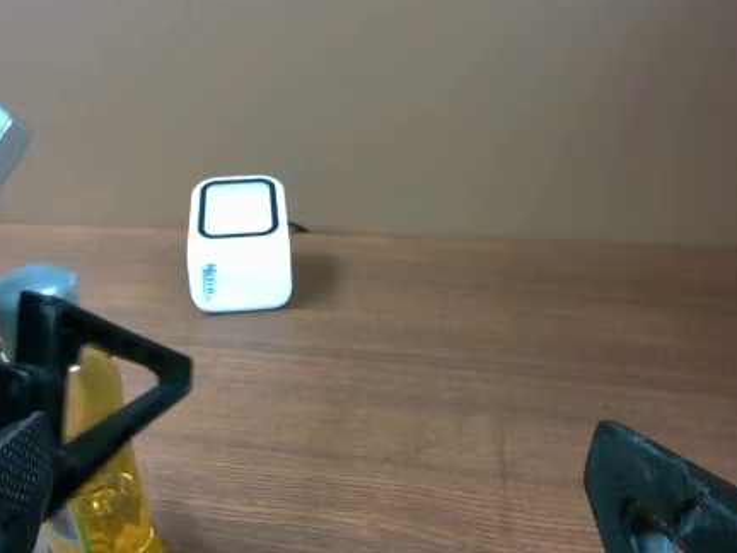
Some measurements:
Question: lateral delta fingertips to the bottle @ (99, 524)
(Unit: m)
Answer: Left 0.093 m.

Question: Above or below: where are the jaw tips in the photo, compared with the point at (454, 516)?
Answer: Above.

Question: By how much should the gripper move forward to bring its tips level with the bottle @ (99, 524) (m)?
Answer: 0.089 m.

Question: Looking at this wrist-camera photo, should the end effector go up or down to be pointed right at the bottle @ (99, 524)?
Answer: Down.

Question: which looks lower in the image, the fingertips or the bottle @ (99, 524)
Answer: The bottle @ (99, 524).

